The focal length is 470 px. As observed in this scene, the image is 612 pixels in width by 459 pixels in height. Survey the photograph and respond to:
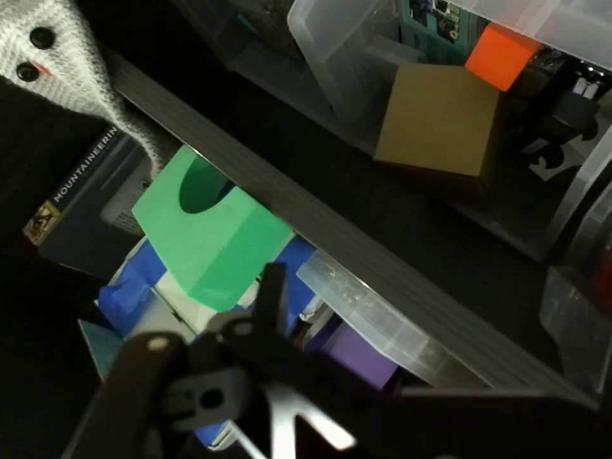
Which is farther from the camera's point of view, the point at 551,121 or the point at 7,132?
the point at 7,132

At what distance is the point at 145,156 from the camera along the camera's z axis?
60.8cm

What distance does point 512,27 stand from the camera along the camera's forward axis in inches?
12.25

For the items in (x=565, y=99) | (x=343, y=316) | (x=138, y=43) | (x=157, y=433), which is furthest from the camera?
(x=138, y=43)

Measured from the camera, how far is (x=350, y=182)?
0.684 m

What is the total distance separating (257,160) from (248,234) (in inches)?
2.11

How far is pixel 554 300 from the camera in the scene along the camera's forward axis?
150 mm

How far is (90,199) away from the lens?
600 mm

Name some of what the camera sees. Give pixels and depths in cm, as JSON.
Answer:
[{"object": "top shelf", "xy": [368, 257], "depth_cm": 27.2}]

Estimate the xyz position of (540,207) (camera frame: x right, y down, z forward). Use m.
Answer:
(0.254, -0.024, 0.495)

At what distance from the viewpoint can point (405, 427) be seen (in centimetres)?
7.4

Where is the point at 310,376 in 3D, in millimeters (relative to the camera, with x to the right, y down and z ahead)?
(1, 28, 90)

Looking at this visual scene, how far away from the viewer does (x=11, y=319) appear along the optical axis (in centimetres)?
64.7

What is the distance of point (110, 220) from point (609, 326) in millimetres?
616

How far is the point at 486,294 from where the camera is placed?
22.38 inches

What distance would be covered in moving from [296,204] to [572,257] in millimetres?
254

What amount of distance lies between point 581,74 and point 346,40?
21.8cm

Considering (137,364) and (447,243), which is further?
(447,243)
